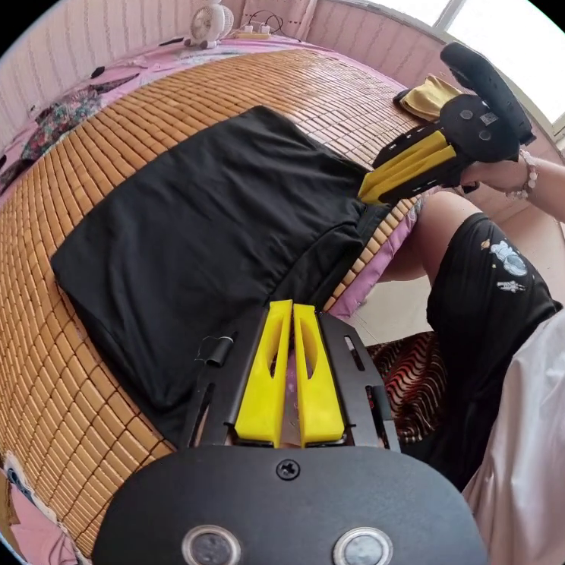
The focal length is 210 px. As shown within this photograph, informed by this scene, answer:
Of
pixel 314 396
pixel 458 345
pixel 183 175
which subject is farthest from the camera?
pixel 183 175

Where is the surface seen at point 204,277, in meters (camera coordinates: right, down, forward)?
(-0.100, -0.007, 0.267)

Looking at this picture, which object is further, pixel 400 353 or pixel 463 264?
pixel 400 353

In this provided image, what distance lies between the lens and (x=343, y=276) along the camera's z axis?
288 mm

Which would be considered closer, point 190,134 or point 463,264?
point 463,264

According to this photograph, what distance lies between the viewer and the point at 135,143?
13.89 inches

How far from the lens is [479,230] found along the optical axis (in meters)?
0.273

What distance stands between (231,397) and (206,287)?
0.213 metres

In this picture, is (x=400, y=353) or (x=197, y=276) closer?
(x=197, y=276)

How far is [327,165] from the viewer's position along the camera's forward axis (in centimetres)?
35.4

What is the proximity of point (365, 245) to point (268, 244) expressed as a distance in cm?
14.9

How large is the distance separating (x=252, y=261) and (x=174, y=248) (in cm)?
11.2

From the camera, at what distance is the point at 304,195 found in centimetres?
33.0

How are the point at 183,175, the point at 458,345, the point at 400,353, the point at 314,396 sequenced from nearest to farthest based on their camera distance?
1. the point at 314,396
2. the point at 458,345
3. the point at 183,175
4. the point at 400,353

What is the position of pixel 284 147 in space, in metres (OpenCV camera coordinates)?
(0.000, -0.255, 0.363)

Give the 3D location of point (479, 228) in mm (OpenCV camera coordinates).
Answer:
(349, -108, 275)

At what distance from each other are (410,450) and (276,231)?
0.385 metres

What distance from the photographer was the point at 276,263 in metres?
0.283

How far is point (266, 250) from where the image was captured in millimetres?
288

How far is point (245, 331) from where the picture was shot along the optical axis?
9.7 cm

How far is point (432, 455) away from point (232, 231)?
43.1 centimetres

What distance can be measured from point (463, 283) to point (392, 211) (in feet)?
0.583

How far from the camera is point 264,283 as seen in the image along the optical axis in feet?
0.894
